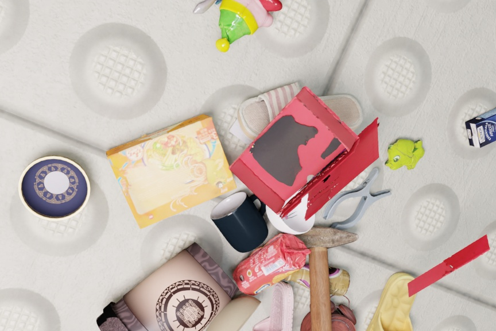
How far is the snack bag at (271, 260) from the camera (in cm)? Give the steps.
Opposite edges: (237, 286), (303, 242)
Physical span across the line of sight ≈ 16.1 cm
Apparent span = √((303 - 237)² + (286 - 242)²) = 79 px
Focal length ≈ 530 px
Distance = focal length × physical span / apparent span = 530 × 16.1 / 79 = 108.0 cm
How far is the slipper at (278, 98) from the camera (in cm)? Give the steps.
Opposite edges: (230, 128), (362, 110)
Physical span across the line of sight ≈ 26.1 cm
Apparent span = √((362 - 230)² + (128 - 110)²) = 133 px
Distance = focal length × physical span / apparent span = 530 × 26.1 / 133 = 104.0 cm
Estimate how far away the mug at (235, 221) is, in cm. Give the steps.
Opposite edges: (226, 197), (260, 245)
Physical span across the line of sight ≈ 11.7 cm
Apparent span = √((260 - 226)² + (245 - 197)²) = 59 px
Distance = focal length × physical span / apparent span = 530 × 11.7 / 59 = 105.1 cm
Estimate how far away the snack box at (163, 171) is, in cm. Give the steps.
Opposite edges: (122, 190), (223, 148)
Physical span across the line of sight ≈ 20.2 cm
Apparent span = √((223 - 122)² + (190 - 148)²) = 109 px
Distance = focal length × physical span / apparent span = 530 × 20.2 / 109 = 98.2 cm
